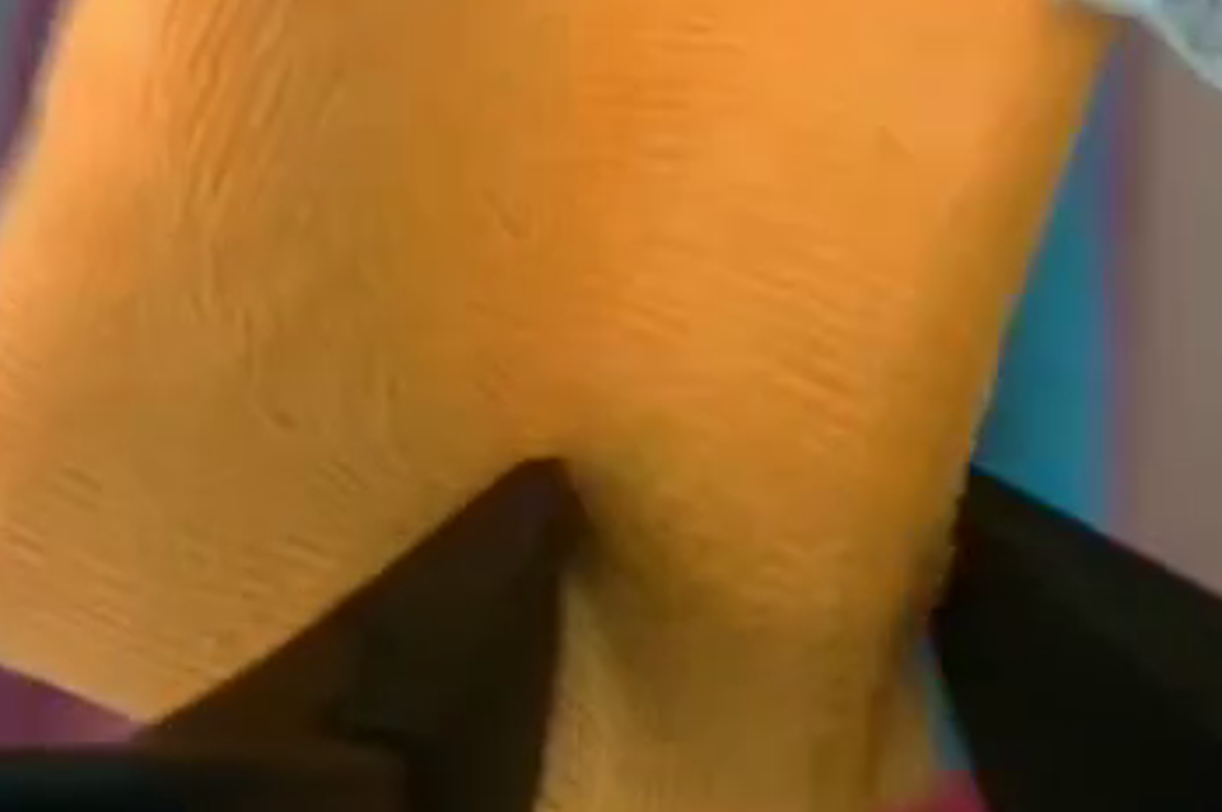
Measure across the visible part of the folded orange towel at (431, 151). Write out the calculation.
Physical span ≈ 8.5 cm
Edge pixels: (54, 48), (1007, 308)
Apparent span = √((1007 - 54)² + (308 - 48)²) = 988 px
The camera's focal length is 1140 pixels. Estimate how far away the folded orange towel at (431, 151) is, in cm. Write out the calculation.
Depth = focal length × physical span / apparent span = 1140 × 8.5 / 988 = 9.8 cm
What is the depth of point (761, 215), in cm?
9.3
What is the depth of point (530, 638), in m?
0.084
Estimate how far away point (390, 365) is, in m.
0.102
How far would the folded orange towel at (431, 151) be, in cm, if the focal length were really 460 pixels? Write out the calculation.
Depth = focal length × physical span / apparent span = 460 × 8.5 / 988 = 4.0 cm
